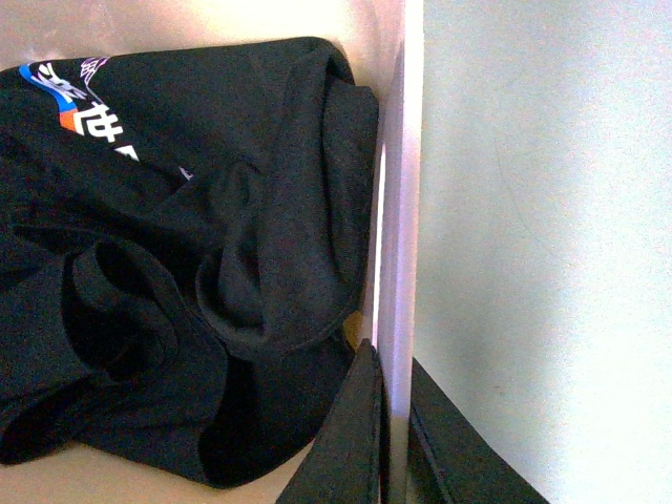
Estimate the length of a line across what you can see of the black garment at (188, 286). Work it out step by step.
Physical size ≈ 22.6 cm
Edges: (188, 50), (188, 477)
Size in pixels = 477 - 50 = 427 px
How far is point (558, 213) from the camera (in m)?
0.335
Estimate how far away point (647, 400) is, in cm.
31.9
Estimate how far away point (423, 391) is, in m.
0.079
